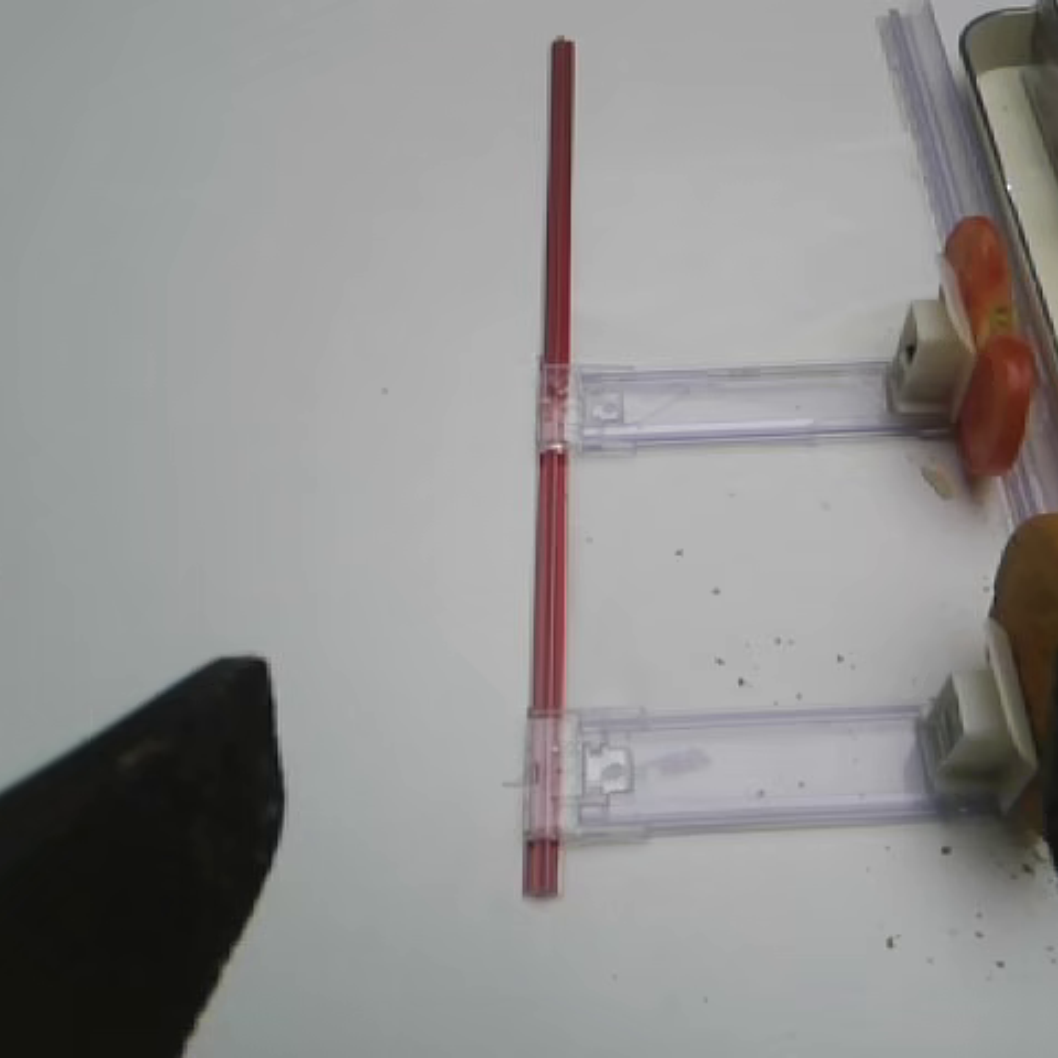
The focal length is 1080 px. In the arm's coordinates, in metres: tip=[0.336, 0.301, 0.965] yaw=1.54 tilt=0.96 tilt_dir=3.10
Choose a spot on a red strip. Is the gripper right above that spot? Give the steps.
Red strip: at (549, 607)
Spot straight below the gripper: (647, 1003)
Error right in the image ~ -0.033 m
Error up in the image ~ 0.120 m
Image right, in the arm's axes = (cos(yaw), sin(yaw)) = (cos(1.54), sin(1.54)) = (0.031, 1.000)
Image up, in the arm's axes = (-sin(yaw), cos(yaw)) = (-1.000, 0.031)
Move = error right * image right + error up * image up = -0.033 * (0.031, 1.000) + 0.120 * (-1.000, 0.031) = (-0.121, -0.029) m
Target = tip + move = (0.336, 0.301) + (-0.121, -0.029) = (0.215, 0.272) m
Length of the move = sqrt((-0.121)**2 + (-0.029)**2) = 0.124 m
Lined up (within 0.02 m)? 0.124 >= 0.02, so no
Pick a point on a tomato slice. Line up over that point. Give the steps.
Tomato slice: at (995, 406)
Spot straight below the gripper: (647, 1003)
Error right in the image ~ 0.110 m
Error up in the image ~ 0.164 m
Image right, in the arm's axes = (cos(yaw), sin(yaw)) = (cos(1.54), sin(1.54)) = (0.031, 1.000)
Image up, in the arm's axes = (-sin(yaw), cos(yaw)) = (-1.000, 0.031)
Move = error right * image right + error up * image up = 0.110 * (0.031, 1.000) + 0.164 * (-1.000, 0.031) = (-0.161, 0.115) m
Target = tip + move = (0.336, 0.301) + (-0.161, 0.115) = (0.175, 0.416) m
Length of the move = sqrt((-0.161)**2 + 0.115**2) = 0.198 m
Lined up before the move (within 0.02 m)? 0.198 >= 0.02, so no
